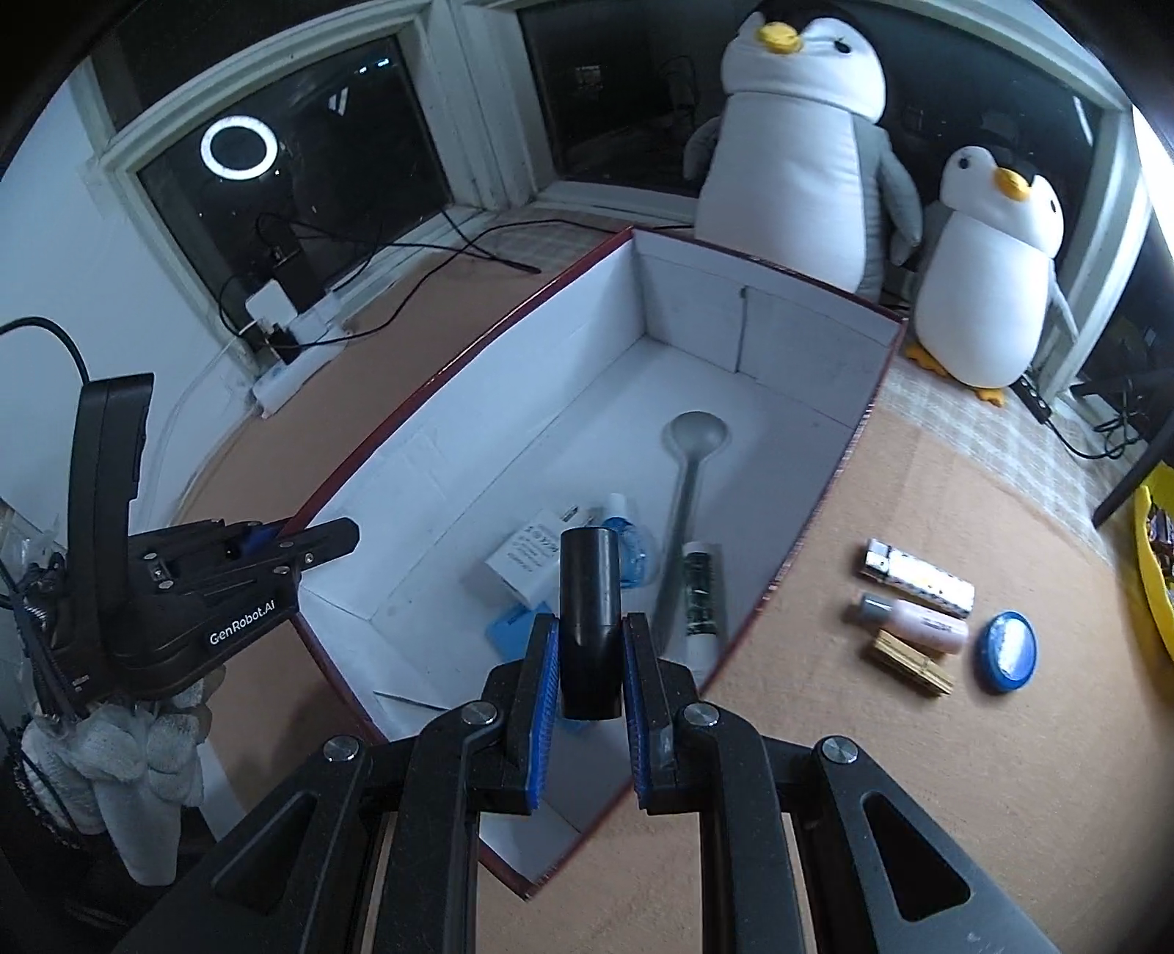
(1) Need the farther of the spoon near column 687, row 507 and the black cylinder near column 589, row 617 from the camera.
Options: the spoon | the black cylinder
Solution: the spoon
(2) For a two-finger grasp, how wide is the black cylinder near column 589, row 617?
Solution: 16mm
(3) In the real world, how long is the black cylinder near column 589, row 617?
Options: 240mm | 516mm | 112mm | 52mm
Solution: 52mm
